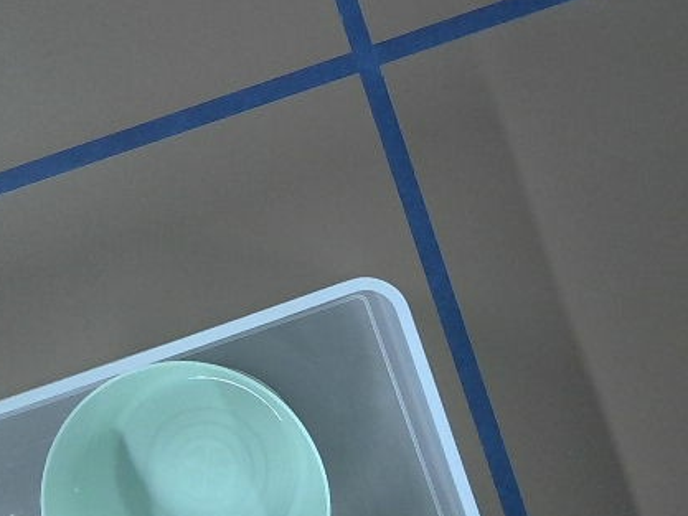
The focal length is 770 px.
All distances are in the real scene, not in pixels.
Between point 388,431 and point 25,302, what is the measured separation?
0.590 ft

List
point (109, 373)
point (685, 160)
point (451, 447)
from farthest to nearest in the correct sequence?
1. point (685, 160)
2. point (109, 373)
3. point (451, 447)

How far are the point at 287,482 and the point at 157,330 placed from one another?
92 millimetres

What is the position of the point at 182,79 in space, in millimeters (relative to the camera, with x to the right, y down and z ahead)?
(-75, -83, 350)

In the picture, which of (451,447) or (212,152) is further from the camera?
(212,152)

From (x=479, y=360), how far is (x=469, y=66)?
13.4 cm

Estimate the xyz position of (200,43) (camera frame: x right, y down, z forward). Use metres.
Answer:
(-0.066, -0.099, 0.349)

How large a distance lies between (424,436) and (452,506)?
0.113ft

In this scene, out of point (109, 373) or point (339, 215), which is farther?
point (339, 215)

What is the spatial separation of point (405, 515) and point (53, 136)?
24.0cm

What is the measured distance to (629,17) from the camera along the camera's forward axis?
1.132ft

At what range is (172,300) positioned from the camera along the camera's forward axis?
356 millimetres

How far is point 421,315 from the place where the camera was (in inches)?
13.94

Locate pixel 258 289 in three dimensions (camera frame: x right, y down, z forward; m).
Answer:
(-0.040, 0.014, 0.355)

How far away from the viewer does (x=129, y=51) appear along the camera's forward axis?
0.350 meters

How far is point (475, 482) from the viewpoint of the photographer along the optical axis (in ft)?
1.173

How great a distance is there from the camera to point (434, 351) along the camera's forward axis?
0.355m

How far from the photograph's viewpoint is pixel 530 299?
353 mm

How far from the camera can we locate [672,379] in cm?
35.4

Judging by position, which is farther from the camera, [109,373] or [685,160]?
[685,160]

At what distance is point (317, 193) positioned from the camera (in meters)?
0.352

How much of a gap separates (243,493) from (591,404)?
0.539 ft

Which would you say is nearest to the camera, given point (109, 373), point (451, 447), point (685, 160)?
point (451, 447)
